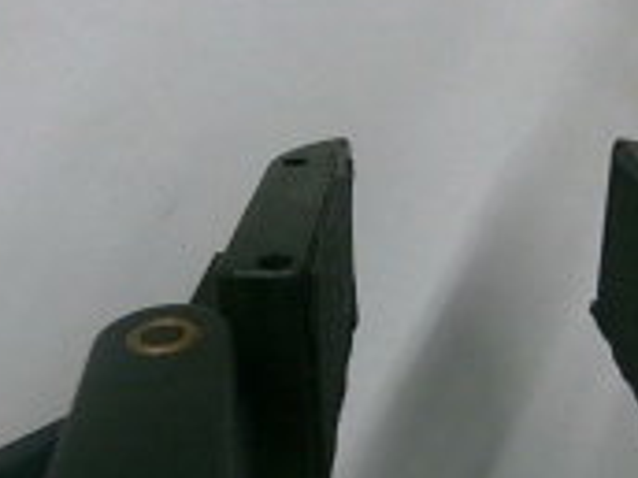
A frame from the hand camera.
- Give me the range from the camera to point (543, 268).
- It's about 138 mm away.
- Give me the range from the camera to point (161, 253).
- It's about 145 mm away.
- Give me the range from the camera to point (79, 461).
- It's about 63 mm away.
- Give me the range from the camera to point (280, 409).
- It's about 84 mm away.
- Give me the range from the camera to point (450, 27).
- It's about 157 mm away.
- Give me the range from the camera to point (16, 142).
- It's about 156 mm away.
